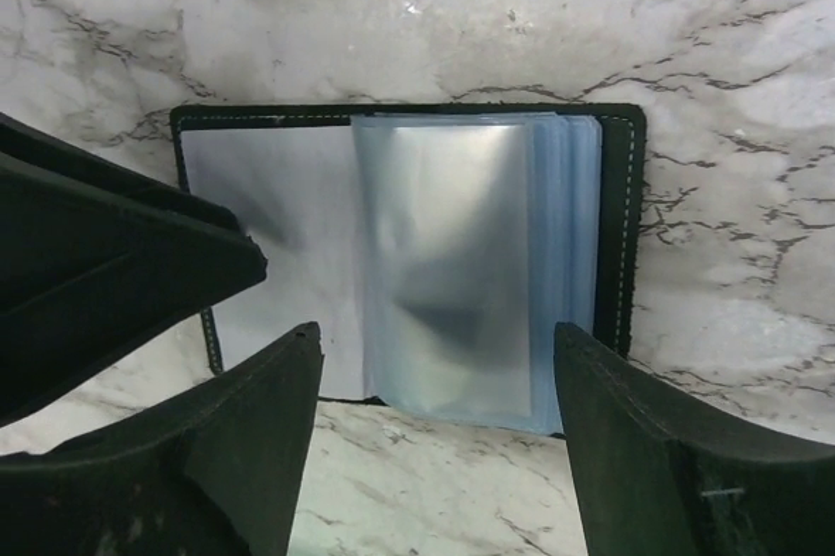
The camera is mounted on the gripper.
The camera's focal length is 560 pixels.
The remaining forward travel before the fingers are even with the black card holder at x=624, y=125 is 0.04 meters.
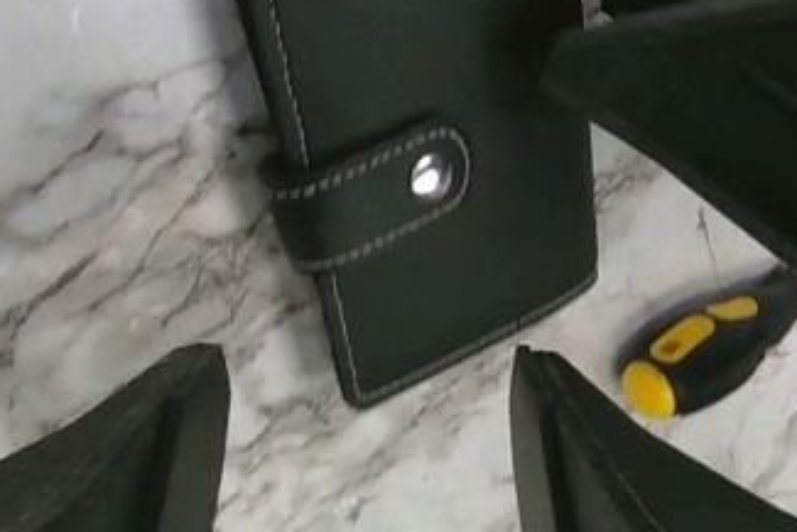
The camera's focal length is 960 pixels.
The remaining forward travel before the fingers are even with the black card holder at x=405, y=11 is 0.07 meters.
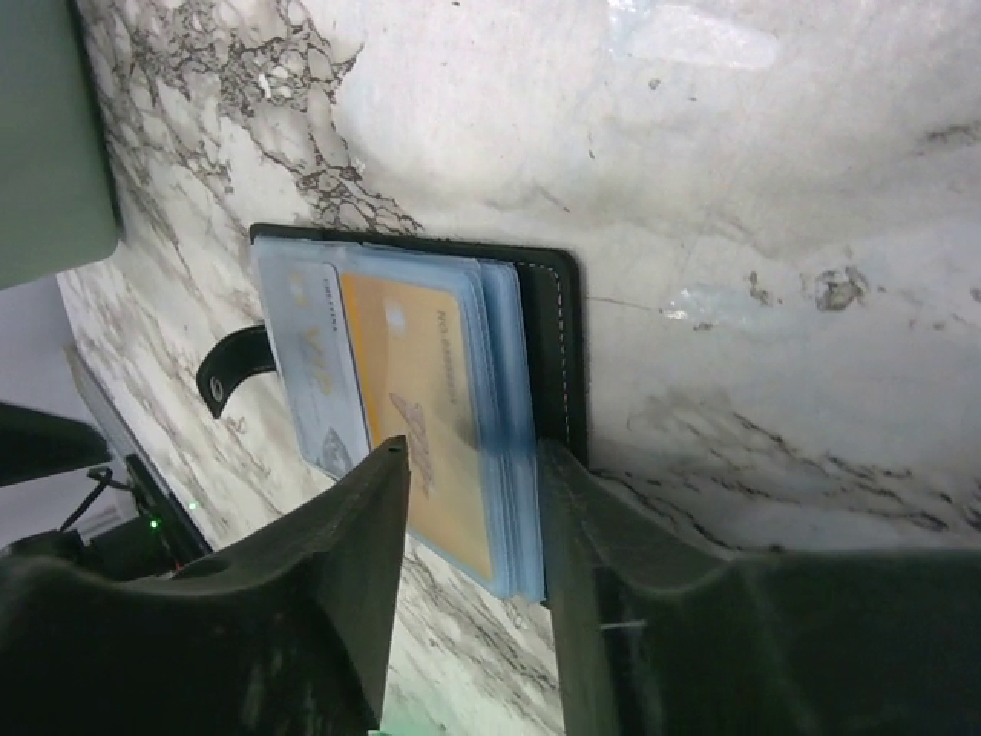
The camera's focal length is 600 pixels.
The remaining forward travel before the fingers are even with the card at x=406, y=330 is 0.03 meters.
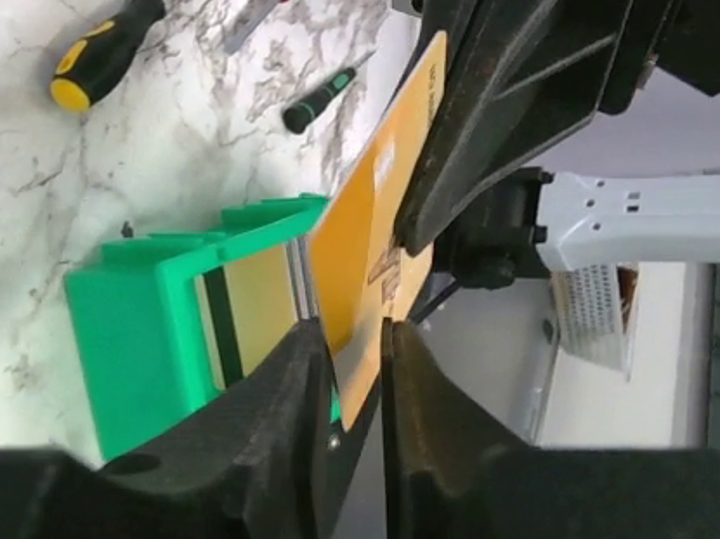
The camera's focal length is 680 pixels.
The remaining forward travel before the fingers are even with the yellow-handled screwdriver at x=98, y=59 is 0.19 meters.
